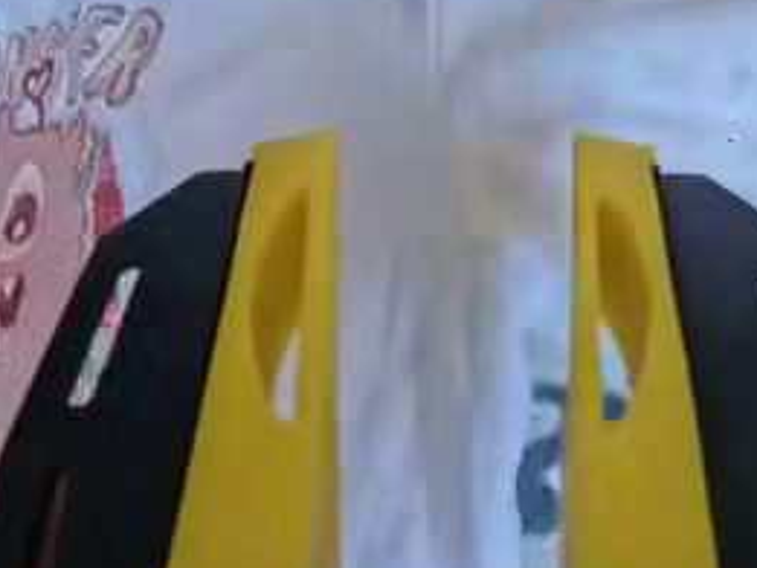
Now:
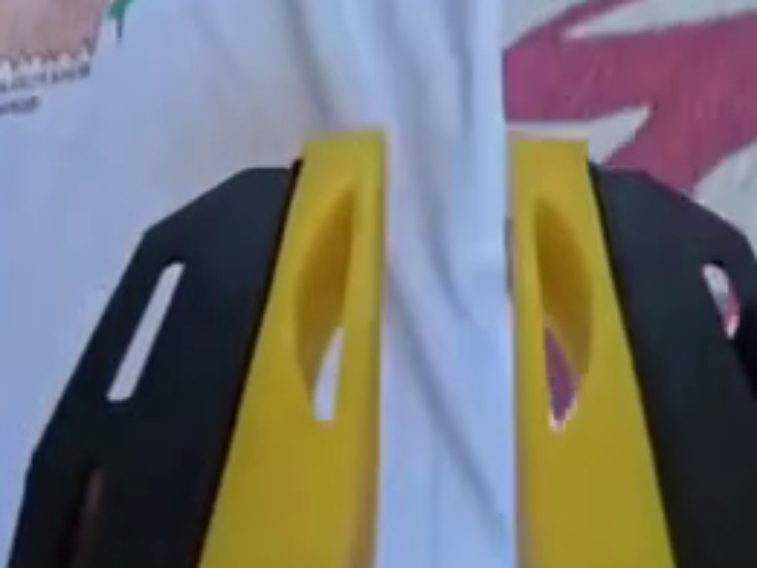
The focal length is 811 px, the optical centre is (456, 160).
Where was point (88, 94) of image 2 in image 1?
hidden
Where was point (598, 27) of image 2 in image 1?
out of view
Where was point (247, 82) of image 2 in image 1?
out of view
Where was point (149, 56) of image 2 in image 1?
out of view
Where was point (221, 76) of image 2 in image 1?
out of view
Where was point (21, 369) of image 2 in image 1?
out of view
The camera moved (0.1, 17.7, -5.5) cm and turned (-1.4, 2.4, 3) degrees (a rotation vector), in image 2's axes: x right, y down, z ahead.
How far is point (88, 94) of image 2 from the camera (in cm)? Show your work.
Match in image 1: hidden, so can't triangulate
Depth by eye ≈ 31.1 cm
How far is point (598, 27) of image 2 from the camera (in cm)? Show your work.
Match in image 1: out of view, so can't triangulate
Depth by eye ≈ 20.9 cm
